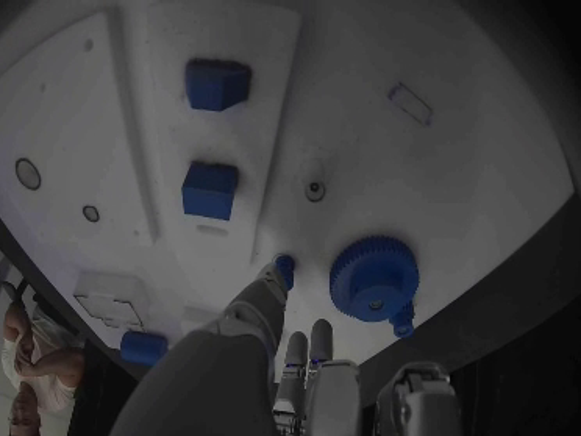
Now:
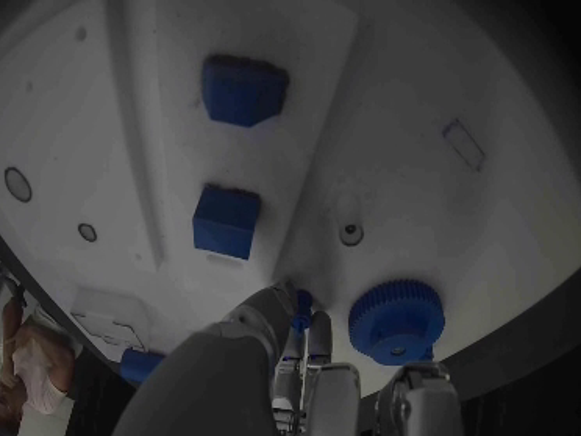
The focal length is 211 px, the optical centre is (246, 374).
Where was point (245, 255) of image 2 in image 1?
[227, 216]
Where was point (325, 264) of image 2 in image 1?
[301, 227]
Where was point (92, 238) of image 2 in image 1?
[95, 218]
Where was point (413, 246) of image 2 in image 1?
[378, 201]
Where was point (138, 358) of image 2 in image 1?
[137, 339]
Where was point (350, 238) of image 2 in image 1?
[315, 195]
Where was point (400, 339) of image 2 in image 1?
[376, 290]
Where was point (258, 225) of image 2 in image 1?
[237, 192]
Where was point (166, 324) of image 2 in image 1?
[162, 300]
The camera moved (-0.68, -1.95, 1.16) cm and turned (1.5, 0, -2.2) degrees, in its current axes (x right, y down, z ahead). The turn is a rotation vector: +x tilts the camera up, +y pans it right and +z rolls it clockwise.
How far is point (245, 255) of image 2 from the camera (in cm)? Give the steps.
Same point in image 1: (227, 216)
Lens distortion: too large to triangulate
Depth ≈ 7.5 cm
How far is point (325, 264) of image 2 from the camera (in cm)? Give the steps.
Same point in image 1: (301, 227)
Lens distortion: too large to triangulate
Depth ≈ 10.2 cm
